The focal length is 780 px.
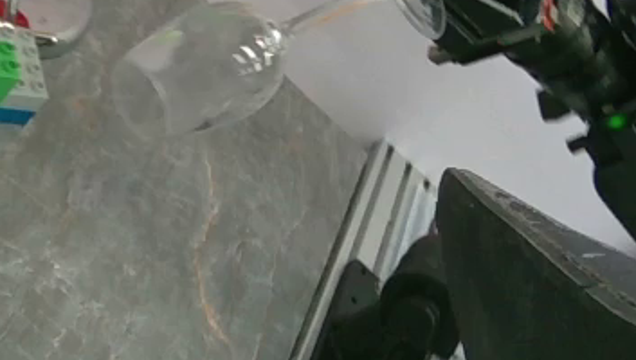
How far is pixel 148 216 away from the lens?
24.35 inches

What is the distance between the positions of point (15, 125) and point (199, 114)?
0.21 meters

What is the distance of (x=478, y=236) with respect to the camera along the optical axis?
0.429ft

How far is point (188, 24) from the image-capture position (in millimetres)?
427

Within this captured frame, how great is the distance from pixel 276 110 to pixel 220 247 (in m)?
0.21

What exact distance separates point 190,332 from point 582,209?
51.3cm

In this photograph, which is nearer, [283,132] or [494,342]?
[494,342]

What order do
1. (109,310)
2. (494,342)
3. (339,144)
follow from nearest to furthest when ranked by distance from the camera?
1. (494,342)
2. (109,310)
3. (339,144)

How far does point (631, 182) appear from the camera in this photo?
19.39 inches

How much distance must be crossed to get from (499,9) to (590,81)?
0.11 meters

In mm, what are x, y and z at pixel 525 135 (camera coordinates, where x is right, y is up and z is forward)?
(223, 51, 884)

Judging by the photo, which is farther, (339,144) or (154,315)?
(339,144)

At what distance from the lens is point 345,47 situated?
0.87m

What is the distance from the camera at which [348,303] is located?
28.12 inches

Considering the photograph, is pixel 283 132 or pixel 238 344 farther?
pixel 283 132

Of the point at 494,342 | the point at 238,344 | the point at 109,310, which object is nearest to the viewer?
the point at 494,342

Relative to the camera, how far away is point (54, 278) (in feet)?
1.74

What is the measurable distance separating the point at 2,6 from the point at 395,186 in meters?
0.47

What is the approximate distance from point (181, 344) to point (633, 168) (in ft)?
1.07

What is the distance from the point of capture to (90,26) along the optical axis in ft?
2.24

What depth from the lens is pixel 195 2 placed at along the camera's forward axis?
2.676 feet

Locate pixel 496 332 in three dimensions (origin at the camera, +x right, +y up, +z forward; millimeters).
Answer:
(26, -23, 125)

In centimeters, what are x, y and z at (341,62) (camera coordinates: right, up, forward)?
(2.4, 13.5, 88.5)
